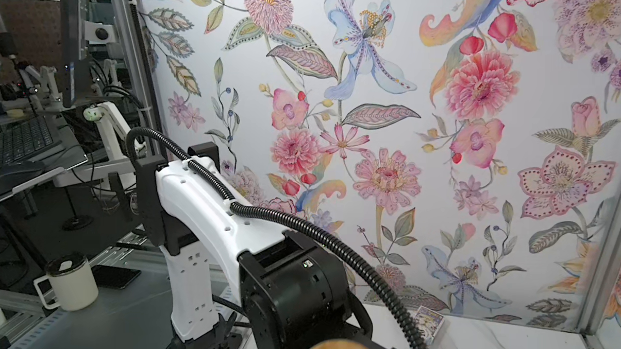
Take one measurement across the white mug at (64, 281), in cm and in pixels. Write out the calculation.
Actual span ≈ 11.7 cm
Opposite edges: (56, 259), (74, 310)
Span in pixels = √((74 − 56)² + (310 − 259)²) = 54 px
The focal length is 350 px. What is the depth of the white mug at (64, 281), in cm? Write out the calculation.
Depth = focal length × actual span ÷ span in pixels = 350 × 11.7 ÷ 54 = 75.8 cm
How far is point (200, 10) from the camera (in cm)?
70.6
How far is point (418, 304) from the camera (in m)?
0.883
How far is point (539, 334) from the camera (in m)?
0.748
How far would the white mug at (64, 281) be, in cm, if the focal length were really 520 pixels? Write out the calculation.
Depth = focal length × actual span ÷ span in pixels = 520 × 11.7 ÷ 54 = 112.7 cm
